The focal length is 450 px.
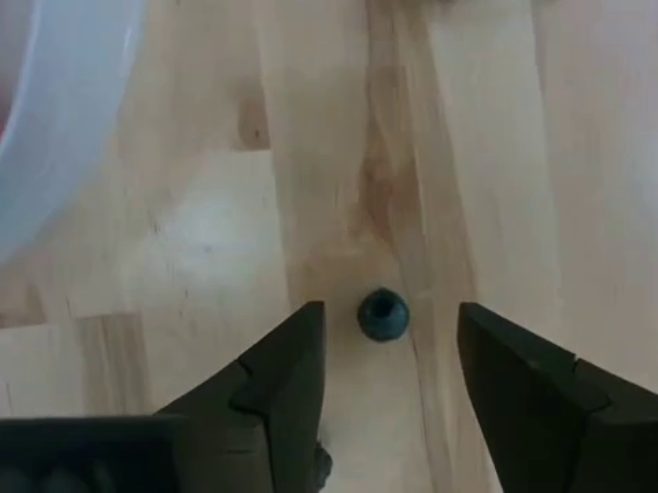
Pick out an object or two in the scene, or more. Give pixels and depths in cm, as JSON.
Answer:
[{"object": "bare counter", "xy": [583, 163], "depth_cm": 14.2}]

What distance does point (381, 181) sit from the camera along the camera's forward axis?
0.457 ft

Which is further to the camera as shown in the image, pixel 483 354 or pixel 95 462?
pixel 483 354

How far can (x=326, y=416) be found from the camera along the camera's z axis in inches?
5.50

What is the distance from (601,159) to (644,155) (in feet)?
0.054

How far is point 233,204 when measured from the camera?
0.452 ft

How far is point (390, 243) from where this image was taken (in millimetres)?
140

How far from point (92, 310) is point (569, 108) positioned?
16.3cm

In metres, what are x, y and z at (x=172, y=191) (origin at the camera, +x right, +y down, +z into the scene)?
(-0.047, -0.017, 0.137)

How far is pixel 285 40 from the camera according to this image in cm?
13.7

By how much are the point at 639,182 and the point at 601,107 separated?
2.9cm

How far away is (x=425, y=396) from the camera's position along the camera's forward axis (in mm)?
141

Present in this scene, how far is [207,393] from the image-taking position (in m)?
0.063

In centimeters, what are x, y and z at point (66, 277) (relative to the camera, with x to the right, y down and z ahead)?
(-7.7, 0.9, 13.6)

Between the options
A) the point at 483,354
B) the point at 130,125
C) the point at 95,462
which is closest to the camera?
the point at 95,462

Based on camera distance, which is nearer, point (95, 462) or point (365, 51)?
point (95, 462)

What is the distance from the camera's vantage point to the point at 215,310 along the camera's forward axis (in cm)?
13.8

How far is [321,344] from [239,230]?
59 millimetres
